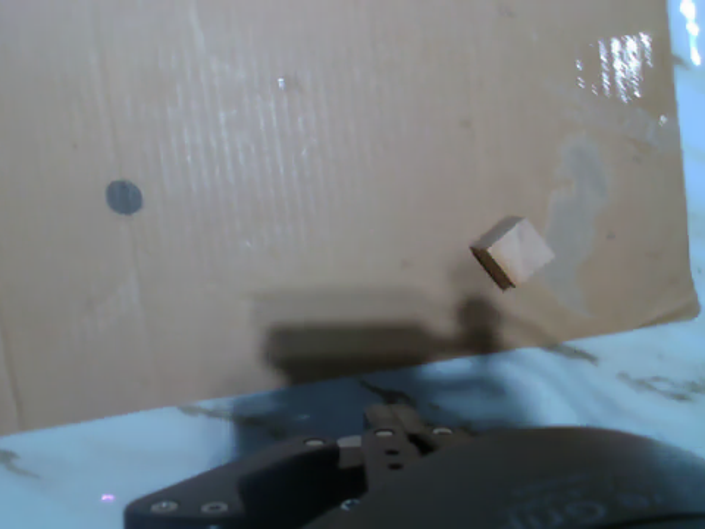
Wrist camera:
Set the gripper width for the small tan wooden block near [511, 250]: how wide is it? Roughly is fine.
4 centimeters
